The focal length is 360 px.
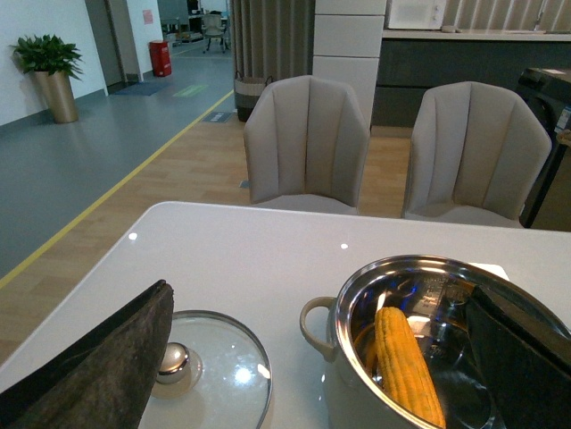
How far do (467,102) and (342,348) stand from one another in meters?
1.333

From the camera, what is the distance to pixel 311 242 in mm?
745

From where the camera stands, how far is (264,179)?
1484mm

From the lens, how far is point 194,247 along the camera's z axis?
72.6 centimetres

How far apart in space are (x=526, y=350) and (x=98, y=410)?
0.089 m

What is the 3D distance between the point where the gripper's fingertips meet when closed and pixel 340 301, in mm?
315

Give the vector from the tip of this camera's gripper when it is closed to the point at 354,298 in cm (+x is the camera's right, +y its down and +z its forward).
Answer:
(7.3, 6.9, 31.5)

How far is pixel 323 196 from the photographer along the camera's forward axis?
1.560m

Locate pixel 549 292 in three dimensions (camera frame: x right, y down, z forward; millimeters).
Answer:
(466, 126, 623)

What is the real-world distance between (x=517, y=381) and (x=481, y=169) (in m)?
1.541

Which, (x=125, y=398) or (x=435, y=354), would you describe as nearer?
(x=125, y=398)

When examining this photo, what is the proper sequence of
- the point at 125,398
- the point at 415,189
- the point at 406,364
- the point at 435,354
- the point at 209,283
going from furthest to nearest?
1. the point at 415,189
2. the point at 209,283
3. the point at 435,354
4. the point at 406,364
5. the point at 125,398

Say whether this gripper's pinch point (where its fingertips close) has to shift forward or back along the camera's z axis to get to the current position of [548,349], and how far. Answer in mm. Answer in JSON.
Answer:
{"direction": "back", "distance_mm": 29}

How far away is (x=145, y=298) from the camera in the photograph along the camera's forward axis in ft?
0.287

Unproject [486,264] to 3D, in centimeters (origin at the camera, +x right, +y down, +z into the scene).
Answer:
(39.2, 8.5, 68.8)

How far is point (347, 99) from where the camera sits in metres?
1.359

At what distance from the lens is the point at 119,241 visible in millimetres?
737

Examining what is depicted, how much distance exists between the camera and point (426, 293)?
0.458 metres

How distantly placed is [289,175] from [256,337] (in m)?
1.098

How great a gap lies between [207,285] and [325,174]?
987mm

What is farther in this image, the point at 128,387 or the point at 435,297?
the point at 435,297

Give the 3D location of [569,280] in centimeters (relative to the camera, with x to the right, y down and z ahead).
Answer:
(52.5, 10.8, 65.0)

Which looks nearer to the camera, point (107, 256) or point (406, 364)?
point (406, 364)

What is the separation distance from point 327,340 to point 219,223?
47.6 cm

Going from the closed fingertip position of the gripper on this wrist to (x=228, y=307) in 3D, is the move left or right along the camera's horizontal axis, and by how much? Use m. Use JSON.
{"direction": "left", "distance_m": 0.101}

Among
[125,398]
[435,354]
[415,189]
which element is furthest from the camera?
[415,189]

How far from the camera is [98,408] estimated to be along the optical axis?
0.221 ft
